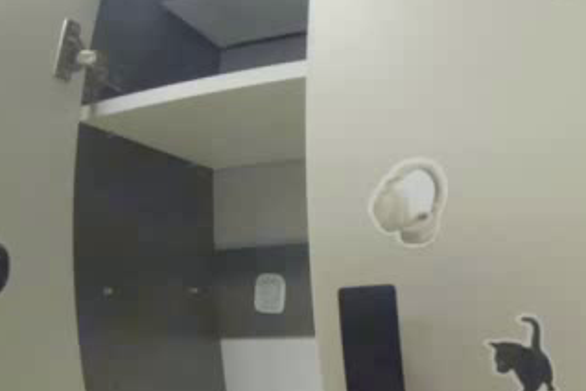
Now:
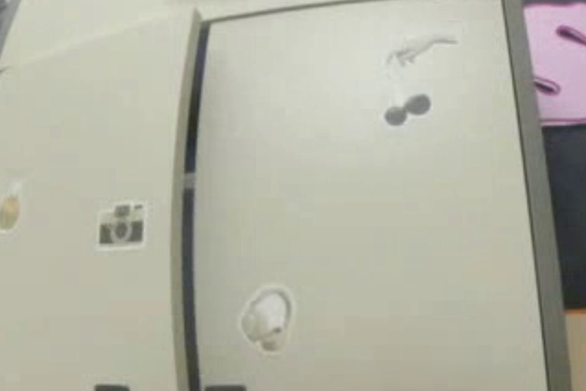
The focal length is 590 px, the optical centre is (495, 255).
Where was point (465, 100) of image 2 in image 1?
out of view
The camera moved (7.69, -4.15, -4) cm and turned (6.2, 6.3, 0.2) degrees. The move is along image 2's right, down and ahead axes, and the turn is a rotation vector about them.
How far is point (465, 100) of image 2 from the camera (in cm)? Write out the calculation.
Same point in image 1: out of view, so can't triangulate
Estimated depth: about 45.7 cm
